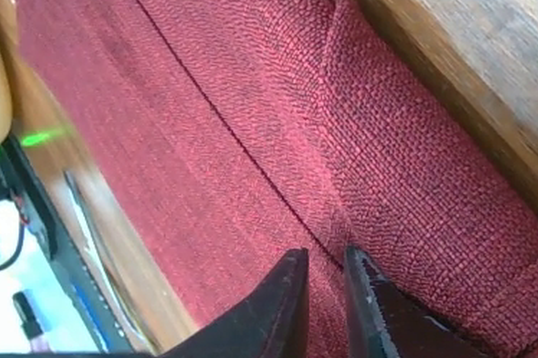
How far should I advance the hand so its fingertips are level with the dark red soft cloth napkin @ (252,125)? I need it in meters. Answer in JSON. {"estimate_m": 0.036}
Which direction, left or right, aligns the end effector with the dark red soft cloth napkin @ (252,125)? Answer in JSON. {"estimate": "left"}
